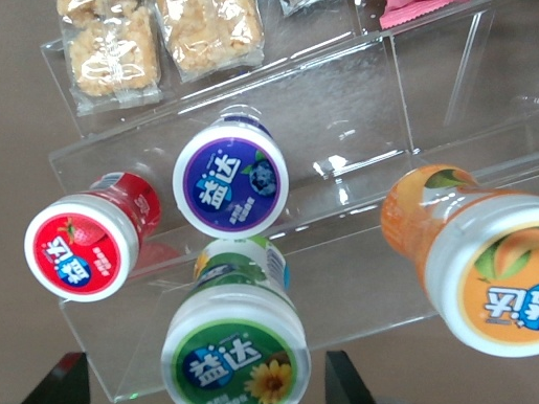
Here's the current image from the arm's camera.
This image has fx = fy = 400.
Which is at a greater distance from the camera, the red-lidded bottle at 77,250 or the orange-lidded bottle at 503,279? red-lidded bottle
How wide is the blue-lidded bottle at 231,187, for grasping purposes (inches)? 2.1
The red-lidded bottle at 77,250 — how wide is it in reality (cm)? 5.2
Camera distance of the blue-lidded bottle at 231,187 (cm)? 18.9
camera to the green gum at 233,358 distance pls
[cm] 14.4
